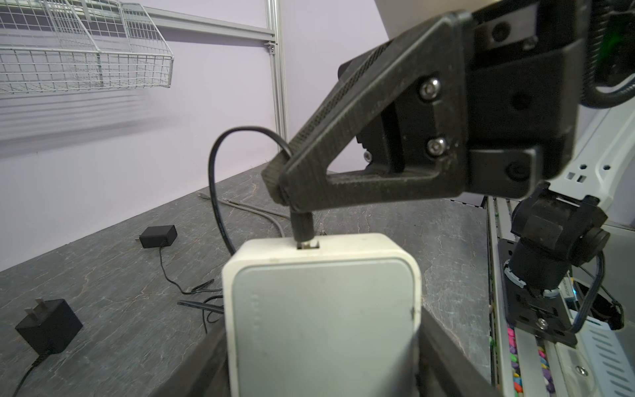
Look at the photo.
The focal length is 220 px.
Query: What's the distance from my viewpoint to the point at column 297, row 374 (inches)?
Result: 3.2in.
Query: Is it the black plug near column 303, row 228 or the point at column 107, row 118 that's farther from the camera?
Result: The point at column 107, row 118.
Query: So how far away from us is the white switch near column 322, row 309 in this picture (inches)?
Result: 3.1in.
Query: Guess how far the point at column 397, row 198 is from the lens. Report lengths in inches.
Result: 3.6in.
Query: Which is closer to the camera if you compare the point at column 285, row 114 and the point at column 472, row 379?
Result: The point at column 472, row 379.
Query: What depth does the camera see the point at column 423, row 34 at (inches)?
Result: 3.0in.
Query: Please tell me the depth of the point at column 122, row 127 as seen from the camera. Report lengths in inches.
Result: 20.0in.
